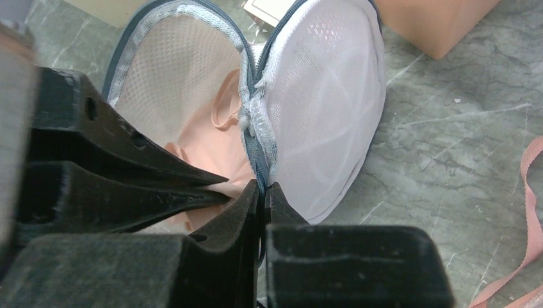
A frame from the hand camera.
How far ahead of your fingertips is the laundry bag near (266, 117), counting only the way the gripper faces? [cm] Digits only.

1.0

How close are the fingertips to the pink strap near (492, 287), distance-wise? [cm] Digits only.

18.6

